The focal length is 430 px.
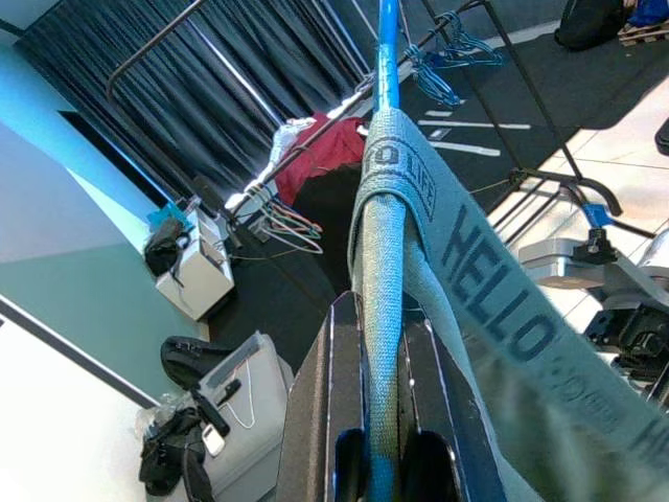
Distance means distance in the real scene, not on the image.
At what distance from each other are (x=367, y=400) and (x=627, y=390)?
179 mm

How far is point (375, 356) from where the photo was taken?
79 millimetres

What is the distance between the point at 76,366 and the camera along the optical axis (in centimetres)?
131.0

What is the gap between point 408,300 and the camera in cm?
9.2

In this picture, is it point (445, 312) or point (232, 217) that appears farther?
point (232, 217)

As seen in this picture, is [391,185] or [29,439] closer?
[391,185]

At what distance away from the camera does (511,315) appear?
0.16 metres

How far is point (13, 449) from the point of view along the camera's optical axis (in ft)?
3.21

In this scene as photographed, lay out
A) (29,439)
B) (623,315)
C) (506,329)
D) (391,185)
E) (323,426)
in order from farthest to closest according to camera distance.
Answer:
(29,439) → (623,315) → (506,329) → (391,185) → (323,426)

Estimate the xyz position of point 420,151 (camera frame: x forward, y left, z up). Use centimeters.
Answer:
(11.8, -2.3, 2.8)

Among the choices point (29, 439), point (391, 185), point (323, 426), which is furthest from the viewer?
point (29, 439)

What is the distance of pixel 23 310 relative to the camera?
1320 millimetres

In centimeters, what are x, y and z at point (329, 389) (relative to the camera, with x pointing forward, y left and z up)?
(7.0, 0.1, -2.3)

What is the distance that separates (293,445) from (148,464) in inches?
49.77

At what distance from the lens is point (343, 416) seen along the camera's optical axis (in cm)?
6.6

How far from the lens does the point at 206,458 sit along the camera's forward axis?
111.7 centimetres

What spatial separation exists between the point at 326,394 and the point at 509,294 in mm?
110

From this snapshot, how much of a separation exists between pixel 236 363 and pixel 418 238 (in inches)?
54.45

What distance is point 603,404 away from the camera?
0.19 metres

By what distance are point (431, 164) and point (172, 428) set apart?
1.27 meters

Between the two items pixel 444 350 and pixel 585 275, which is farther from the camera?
pixel 585 275

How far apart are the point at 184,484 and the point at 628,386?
3.776 ft

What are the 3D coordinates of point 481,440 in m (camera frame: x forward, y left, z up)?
(0.065, -0.022, -0.030)
